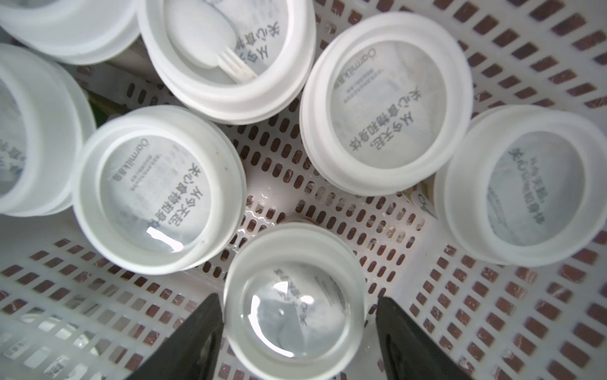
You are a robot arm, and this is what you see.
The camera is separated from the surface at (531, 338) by 0.111 m.
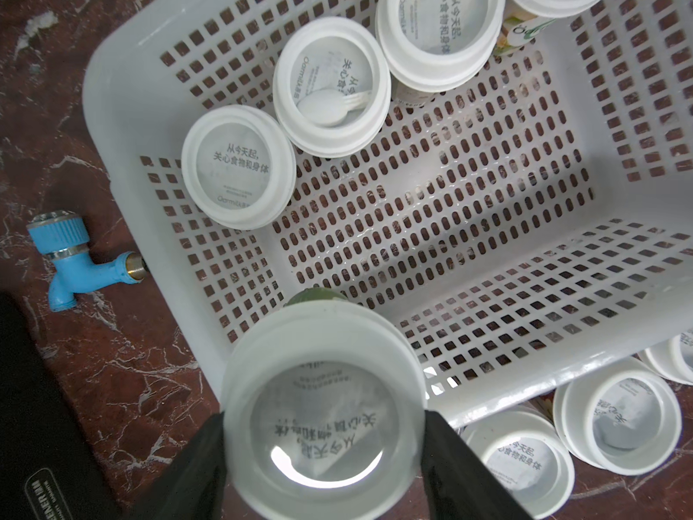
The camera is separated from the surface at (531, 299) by 0.217 m.
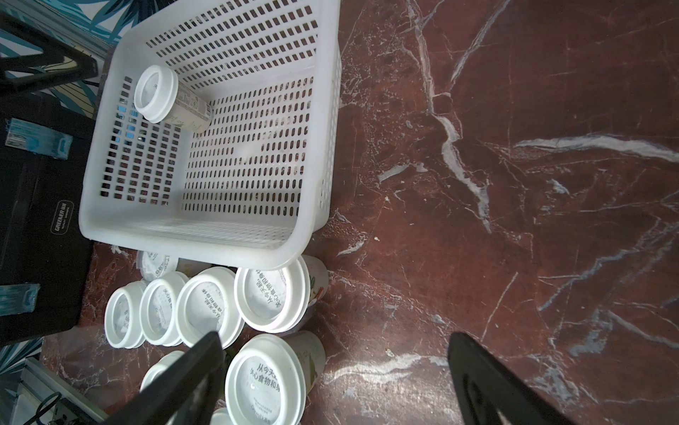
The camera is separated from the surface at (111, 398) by 0.392 m.
